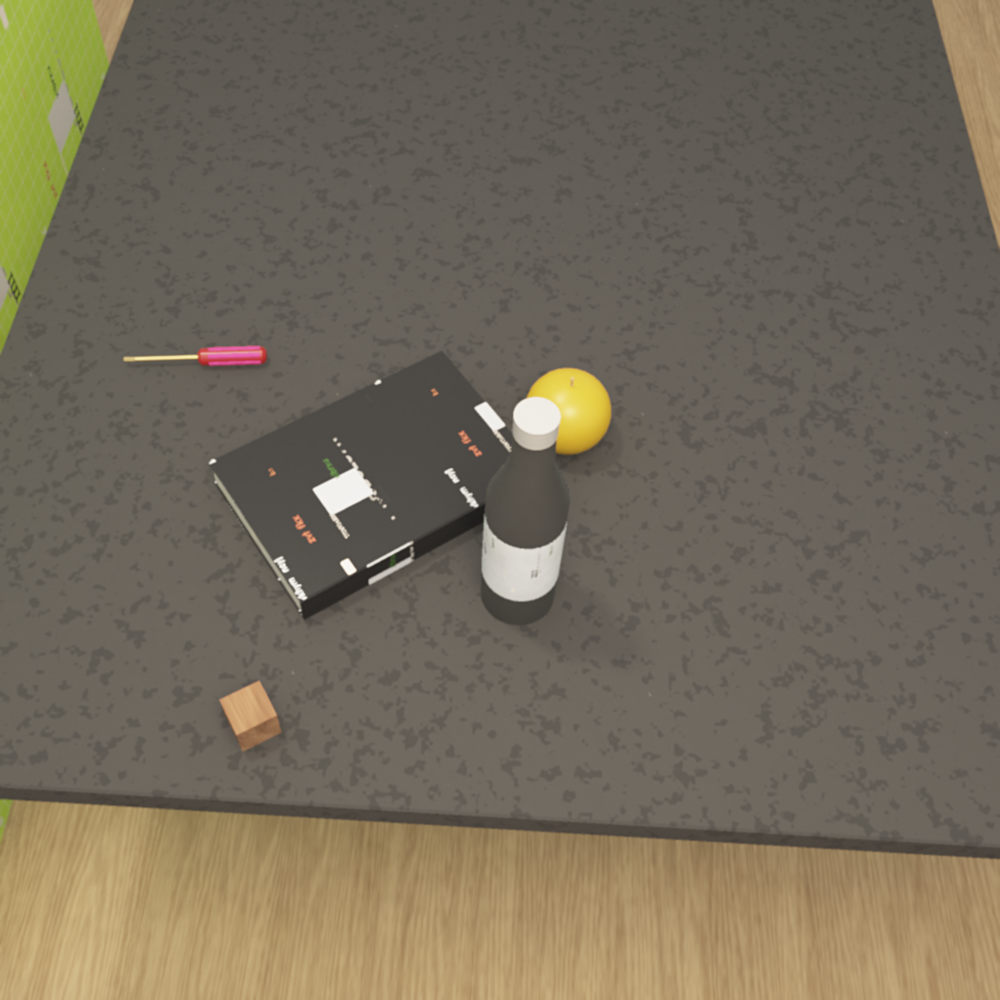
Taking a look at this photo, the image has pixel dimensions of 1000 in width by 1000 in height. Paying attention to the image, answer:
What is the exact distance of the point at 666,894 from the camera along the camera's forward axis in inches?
57.55

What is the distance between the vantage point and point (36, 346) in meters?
1.072

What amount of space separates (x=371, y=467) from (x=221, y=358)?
0.192 meters

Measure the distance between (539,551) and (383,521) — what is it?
0.162 m

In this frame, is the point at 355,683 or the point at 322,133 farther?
the point at 322,133

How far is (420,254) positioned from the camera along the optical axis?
1158 mm

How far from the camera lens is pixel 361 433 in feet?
3.268

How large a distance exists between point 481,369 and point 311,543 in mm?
250

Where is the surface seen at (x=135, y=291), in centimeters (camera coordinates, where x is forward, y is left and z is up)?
(111.4, 34.5, 19.8)

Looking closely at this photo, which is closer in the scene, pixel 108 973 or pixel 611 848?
pixel 108 973

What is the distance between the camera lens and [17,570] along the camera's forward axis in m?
0.941

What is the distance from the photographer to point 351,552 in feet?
3.051

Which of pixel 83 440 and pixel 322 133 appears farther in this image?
pixel 322 133

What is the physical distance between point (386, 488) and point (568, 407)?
165mm

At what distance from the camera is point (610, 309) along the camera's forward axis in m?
1.127

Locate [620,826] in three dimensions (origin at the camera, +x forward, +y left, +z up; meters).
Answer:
(0.851, -0.087, -0.236)

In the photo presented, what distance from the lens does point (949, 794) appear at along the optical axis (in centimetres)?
86.9

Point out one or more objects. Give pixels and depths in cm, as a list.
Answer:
- block (250, 716): 84.7 cm
- bottle (525, 520): 81.2 cm
